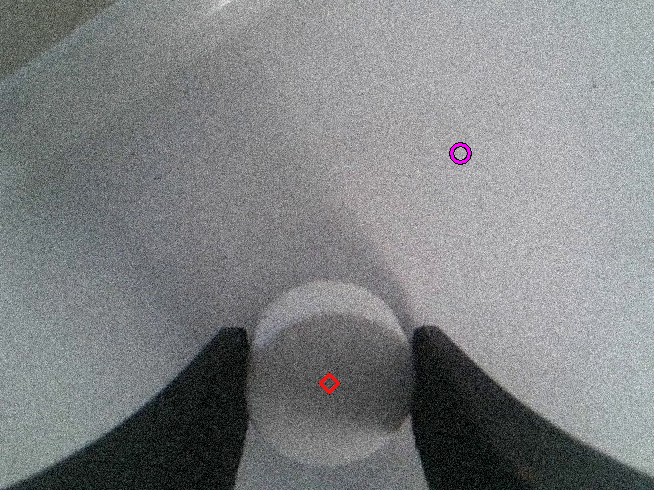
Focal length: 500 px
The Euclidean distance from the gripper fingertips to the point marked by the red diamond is 0.7 cm.
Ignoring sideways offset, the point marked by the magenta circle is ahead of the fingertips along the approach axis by 3.1 cm.
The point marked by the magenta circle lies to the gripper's right.
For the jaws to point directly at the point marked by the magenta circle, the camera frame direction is up.
